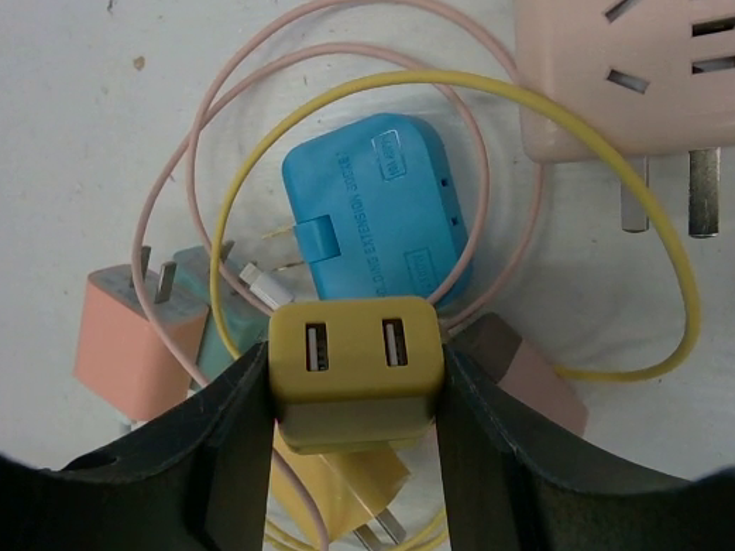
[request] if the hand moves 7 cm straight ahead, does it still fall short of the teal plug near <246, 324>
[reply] no
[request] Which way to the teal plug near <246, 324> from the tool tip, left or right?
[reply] left
